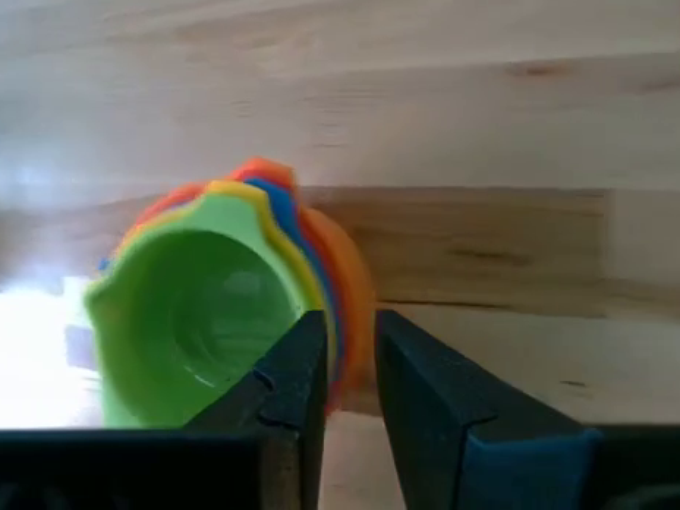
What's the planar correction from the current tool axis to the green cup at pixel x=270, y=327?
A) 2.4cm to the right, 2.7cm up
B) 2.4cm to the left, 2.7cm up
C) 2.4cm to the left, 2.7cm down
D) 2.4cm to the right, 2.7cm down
C
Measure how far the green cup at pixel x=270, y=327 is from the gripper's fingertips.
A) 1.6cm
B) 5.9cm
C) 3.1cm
B
